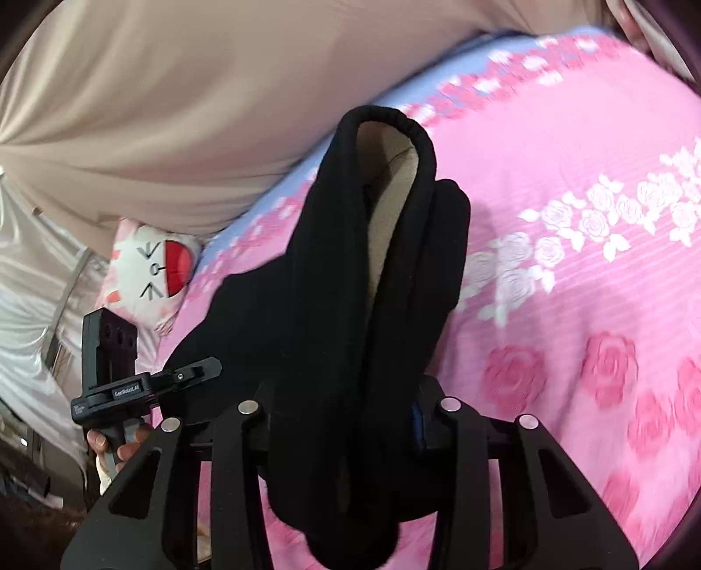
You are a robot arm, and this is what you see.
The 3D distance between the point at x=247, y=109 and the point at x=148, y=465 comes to 43.7 centimeters.
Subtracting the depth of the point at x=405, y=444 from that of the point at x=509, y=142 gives 12.2 centimeters.
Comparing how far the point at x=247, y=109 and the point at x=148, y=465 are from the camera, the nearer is the point at x=148, y=465.
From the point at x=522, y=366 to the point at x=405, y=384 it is 8.1 centimeters.
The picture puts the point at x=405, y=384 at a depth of 8.5 centimeters.
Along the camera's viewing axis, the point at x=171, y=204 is 52.9 centimeters out.
